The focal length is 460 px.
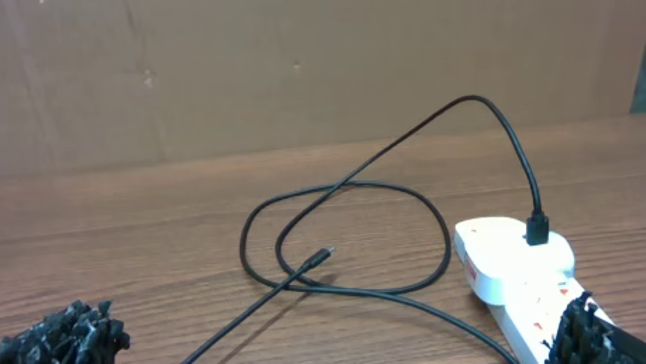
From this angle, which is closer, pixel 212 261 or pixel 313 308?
pixel 313 308

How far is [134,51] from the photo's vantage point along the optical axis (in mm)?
568

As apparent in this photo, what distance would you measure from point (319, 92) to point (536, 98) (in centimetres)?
30.0

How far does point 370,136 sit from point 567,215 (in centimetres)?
27.7

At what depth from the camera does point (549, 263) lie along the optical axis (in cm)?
29.7

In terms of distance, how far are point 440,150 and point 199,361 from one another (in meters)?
0.387

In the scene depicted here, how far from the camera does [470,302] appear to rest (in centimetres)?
34.6

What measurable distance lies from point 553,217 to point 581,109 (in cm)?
28.0

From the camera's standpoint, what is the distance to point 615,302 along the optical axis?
33.1cm

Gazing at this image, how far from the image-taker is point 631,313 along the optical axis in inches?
12.60

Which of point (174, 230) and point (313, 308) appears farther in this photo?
point (174, 230)

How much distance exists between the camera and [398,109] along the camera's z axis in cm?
61.6

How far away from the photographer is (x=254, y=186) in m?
0.542

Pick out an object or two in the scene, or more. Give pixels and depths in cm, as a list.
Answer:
- strip (507, 268): 29.9 cm

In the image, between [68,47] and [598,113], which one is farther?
[598,113]

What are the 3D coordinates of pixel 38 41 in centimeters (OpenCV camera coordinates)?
(-34.8, -17.2, 55.9)

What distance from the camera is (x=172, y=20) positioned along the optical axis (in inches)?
21.79

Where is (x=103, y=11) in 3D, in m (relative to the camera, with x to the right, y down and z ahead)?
(-0.264, -0.205, 0.546)
